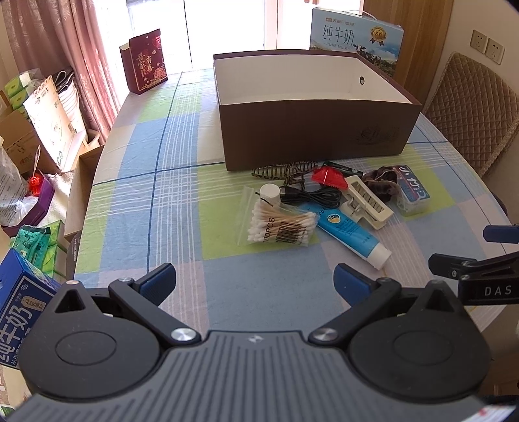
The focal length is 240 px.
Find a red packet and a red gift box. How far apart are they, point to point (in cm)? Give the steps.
Red packet: at (329, 177), depth ≈ 32.1 cm
Red gift box: at (144, 62), depth ≈ 50.0 cm
Offset in the image plane ≈ 51.4 cm
Depth offset = 50.0 - 32.1 = 17.9 cm
Straight-line distance = √(offset in the image plane² + depth offset²) = √(51.4² + 17.9²) = 54.4 cm
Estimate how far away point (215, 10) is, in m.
1.22
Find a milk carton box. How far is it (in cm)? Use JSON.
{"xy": [357, 39], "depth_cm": 52.3}
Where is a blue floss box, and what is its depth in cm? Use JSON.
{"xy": [414, 192], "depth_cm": 30.8}
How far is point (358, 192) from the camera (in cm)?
33.3
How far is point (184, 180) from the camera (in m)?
0.37
